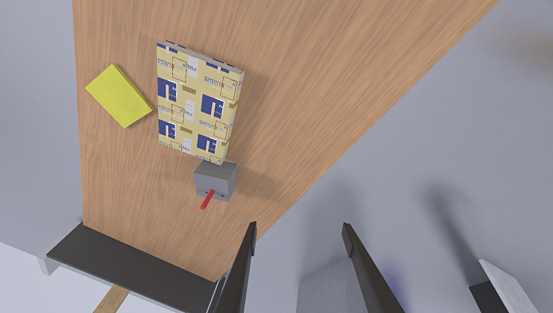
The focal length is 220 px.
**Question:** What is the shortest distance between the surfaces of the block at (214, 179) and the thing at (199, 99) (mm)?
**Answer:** 9 mm

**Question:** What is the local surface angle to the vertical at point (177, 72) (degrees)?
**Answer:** 90°

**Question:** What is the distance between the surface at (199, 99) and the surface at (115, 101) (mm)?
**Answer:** 202 mm

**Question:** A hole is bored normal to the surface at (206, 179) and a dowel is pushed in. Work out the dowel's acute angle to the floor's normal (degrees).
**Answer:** 1°

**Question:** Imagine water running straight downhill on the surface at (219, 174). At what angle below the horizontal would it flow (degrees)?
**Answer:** 90°

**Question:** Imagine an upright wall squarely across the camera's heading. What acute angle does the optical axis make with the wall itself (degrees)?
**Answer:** 37°

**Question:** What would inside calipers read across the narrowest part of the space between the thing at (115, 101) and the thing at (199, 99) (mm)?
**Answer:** 26 mm

